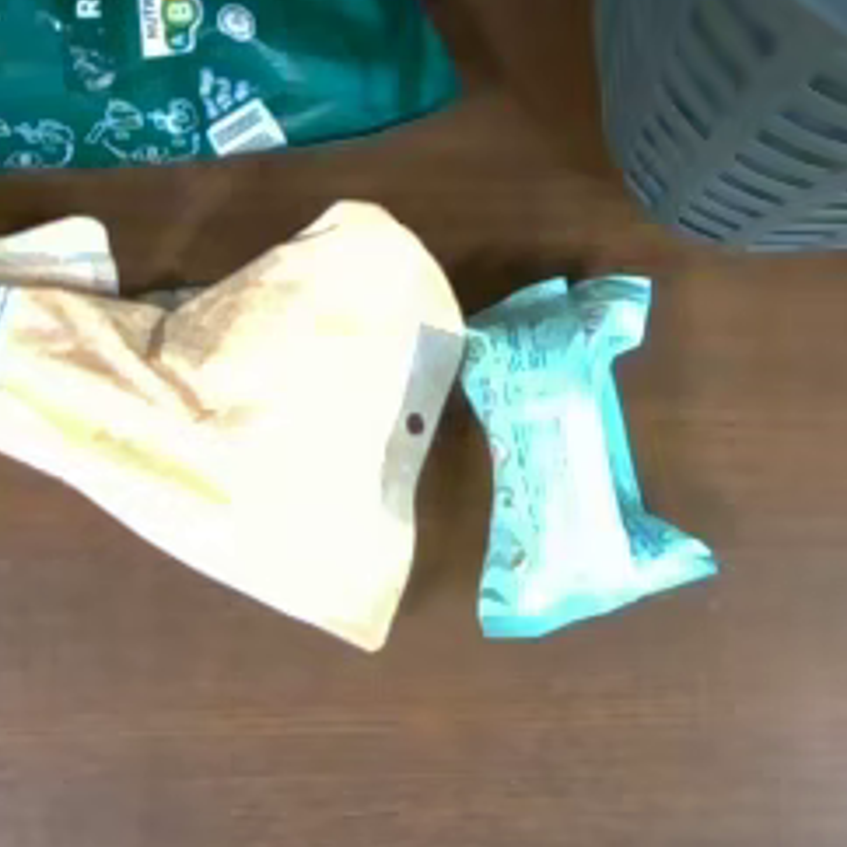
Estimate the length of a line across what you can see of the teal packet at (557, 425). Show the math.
Actual size ≈ 11.2 cm
Edge pixels: (526, 293), (603, 613)
Size in pixels = √((603 - 526)² + (613 - 293)²) = 329 px
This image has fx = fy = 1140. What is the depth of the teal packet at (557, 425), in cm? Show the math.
Depth = focal length × actual size / size in pixels = 1140 × 11.2 / 329 = 38.8 cm
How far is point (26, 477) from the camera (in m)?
0.401
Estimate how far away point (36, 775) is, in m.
0.383
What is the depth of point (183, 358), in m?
0.387
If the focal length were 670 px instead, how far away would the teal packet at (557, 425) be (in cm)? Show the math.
Depth = focal length × actual size / size in pixels = 670 × 11.2 / 329 = 22.8 cm
